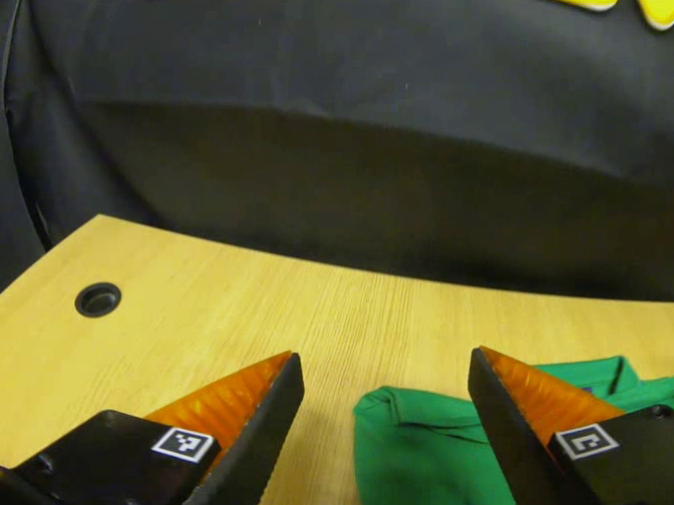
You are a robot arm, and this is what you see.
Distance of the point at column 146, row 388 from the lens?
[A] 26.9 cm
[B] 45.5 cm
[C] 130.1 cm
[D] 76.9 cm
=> [A]
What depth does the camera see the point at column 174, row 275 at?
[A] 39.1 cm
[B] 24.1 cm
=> [A]
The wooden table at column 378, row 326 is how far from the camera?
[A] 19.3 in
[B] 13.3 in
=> [B]
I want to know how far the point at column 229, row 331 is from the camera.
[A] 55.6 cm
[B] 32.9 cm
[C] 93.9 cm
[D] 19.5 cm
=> [B]
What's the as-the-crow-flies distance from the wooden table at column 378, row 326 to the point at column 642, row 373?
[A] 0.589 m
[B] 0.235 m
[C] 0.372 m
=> [C]
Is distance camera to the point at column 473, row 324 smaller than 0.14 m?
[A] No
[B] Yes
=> [A]
